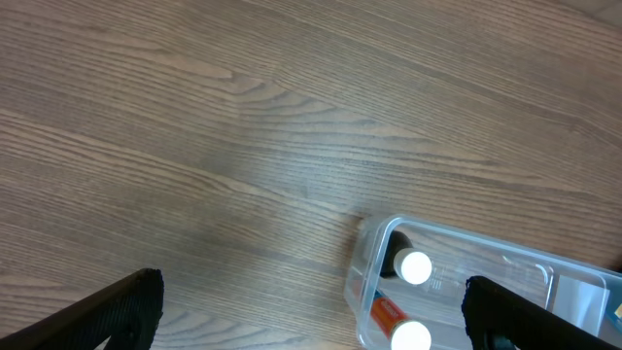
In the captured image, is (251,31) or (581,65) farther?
(581,65)

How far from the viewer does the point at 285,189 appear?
0.382m

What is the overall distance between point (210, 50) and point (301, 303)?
1.058 ft

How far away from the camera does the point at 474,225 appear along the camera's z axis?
426 mm

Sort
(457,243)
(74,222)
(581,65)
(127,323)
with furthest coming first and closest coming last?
(581,65) > (457,243) > (74,222) > (127,323)

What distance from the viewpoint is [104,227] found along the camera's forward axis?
13.65 inches

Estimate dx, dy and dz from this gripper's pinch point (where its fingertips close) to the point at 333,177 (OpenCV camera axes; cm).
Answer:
(2.7, -3.2, 29.8)

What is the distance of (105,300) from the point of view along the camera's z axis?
2.78 inches

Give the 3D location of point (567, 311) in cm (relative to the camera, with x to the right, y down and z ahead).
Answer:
(33.4, 17.8, 41.0)

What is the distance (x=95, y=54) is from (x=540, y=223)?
61.0 cm

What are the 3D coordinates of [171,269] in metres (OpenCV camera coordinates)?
(-0.161, 0.107, 0.358)

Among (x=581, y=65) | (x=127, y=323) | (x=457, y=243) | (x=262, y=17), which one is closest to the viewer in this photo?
(x=127, y=323)

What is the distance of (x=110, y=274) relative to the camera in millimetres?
347

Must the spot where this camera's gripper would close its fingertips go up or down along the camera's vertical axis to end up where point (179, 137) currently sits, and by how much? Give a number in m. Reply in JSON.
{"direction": "up", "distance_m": 0.078}

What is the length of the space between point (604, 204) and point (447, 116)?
0.935 ft

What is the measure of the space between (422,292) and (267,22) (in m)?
0.393

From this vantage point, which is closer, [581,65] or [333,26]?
[333,26]

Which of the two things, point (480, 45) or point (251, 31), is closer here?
point (251, 31)

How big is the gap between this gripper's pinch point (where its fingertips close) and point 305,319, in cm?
32.1

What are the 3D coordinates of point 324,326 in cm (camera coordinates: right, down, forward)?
(1.4, 18.5, 38.7)

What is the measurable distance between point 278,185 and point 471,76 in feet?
0.994

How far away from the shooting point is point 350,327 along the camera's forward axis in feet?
1.289

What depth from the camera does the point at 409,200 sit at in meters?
0.411

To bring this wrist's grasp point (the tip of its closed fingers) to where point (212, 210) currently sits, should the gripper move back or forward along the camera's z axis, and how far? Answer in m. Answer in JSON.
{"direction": "forward", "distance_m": 0.272}

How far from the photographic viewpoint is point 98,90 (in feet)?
1.146

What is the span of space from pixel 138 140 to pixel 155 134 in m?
0.019

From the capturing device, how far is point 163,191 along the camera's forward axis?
1.176 ft
